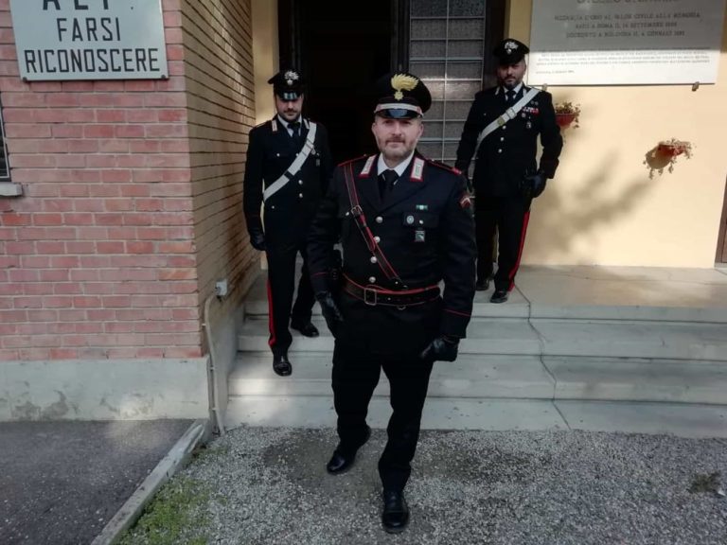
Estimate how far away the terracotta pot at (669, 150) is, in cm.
480.9
